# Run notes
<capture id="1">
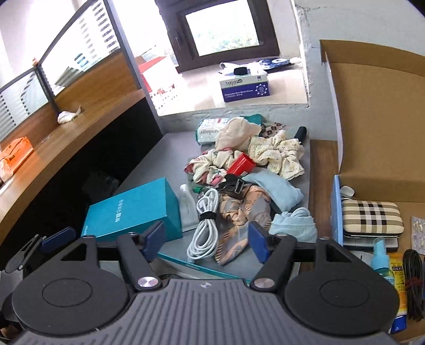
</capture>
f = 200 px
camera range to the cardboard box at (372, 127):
24 centimetres
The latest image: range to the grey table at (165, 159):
48 centimetres
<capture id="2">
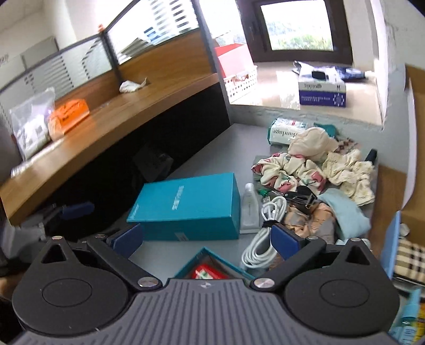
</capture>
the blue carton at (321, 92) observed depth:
39 centimetres
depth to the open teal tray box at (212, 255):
22 centimetres
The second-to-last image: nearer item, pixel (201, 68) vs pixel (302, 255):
Pixel (302, 255)
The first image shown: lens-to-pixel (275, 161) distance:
30 centimetres
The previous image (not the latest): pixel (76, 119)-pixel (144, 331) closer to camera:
Pixel (144, 331)
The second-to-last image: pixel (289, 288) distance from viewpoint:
5 centimetres
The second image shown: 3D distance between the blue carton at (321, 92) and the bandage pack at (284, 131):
16 centimetres
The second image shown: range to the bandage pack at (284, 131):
39 centimetres
